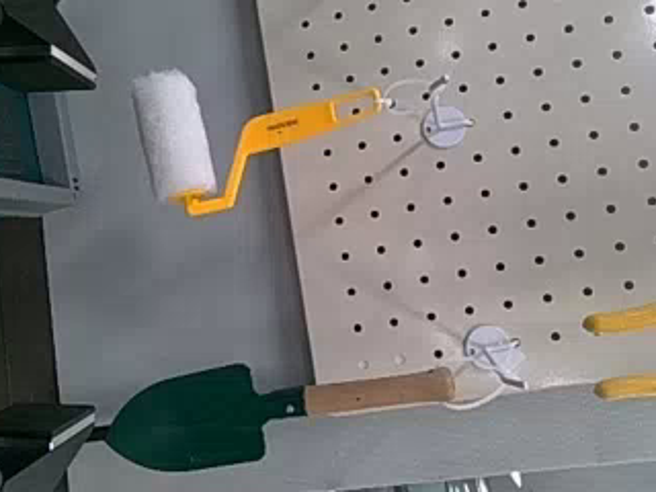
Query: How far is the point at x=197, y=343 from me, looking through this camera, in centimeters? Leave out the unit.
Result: 39.8
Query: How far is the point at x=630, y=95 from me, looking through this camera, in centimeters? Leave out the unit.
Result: 34.1
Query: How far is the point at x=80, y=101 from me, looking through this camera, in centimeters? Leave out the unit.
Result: 43.1
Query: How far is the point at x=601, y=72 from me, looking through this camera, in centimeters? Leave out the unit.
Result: 34.5
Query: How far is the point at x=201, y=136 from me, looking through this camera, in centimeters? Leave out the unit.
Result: 27.6
